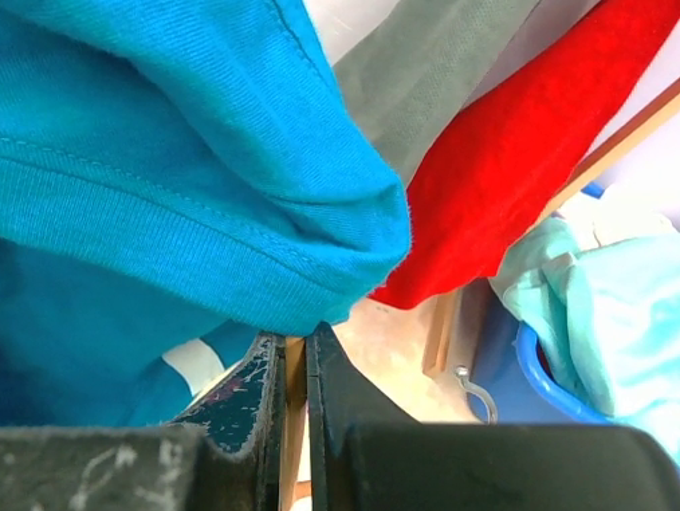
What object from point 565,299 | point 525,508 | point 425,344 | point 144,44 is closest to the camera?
point 525,508

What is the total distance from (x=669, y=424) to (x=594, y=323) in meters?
0.145

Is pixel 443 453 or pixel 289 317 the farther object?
pixel 289 317

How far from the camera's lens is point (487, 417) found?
1.826ft

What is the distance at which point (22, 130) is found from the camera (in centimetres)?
8.9

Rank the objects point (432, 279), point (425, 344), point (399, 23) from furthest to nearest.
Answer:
1. point (425, 344)
2. point (432, 279)
3. point (399, 23)

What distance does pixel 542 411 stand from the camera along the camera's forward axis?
0.489 meters

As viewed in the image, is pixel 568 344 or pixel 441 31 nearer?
pixel 441 31

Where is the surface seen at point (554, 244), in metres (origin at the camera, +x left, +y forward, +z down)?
(-0.225, 0.563, -0.011)

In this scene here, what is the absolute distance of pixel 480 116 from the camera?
27.8cm

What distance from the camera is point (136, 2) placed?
0.274 ft

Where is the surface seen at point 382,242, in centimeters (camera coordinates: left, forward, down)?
(-1.0, 12.3, -0.3)

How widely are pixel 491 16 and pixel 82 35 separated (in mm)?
172

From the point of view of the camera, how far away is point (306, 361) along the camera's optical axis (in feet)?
0.378

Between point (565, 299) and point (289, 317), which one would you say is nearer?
point (289, 317)

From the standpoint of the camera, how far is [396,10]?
0.273 metres

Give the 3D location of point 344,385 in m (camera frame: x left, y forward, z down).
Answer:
(-0.001, 0.097, 0.024)

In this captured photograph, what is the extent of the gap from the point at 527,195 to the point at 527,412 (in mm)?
286

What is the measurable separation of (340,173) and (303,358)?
41mm

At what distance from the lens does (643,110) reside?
452 millimetres

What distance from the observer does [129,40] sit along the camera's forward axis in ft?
0.281

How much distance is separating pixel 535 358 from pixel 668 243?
17.6cm

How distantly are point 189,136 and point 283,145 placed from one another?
18 millimetres
